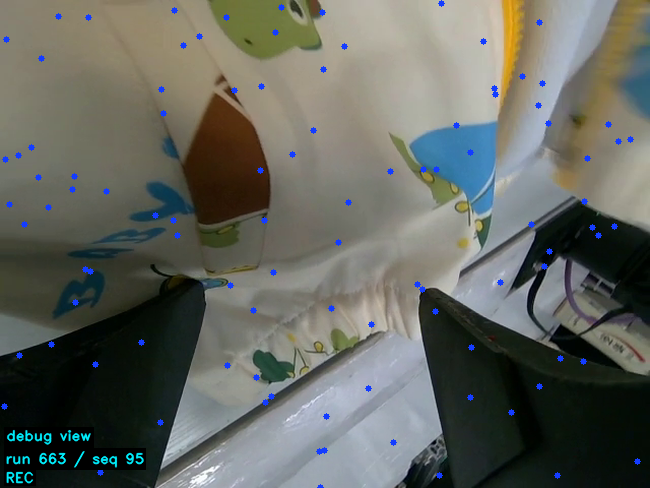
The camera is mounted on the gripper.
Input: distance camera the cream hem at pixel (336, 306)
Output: 0.19 m
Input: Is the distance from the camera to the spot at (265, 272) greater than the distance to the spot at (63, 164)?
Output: yes
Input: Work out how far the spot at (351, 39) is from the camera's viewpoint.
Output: 0.12 m
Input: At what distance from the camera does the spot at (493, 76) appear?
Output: 0.14 m
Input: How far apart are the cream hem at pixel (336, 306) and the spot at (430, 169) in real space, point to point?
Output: 0.08 m
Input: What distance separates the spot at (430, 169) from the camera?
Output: 0.15 m
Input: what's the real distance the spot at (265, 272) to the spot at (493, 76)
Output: 0.11 m
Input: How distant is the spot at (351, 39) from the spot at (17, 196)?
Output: 0.10 m
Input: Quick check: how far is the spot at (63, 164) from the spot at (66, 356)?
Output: 0.04 m
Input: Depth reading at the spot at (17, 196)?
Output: 0.09 m
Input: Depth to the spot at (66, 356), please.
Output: 0.08 m
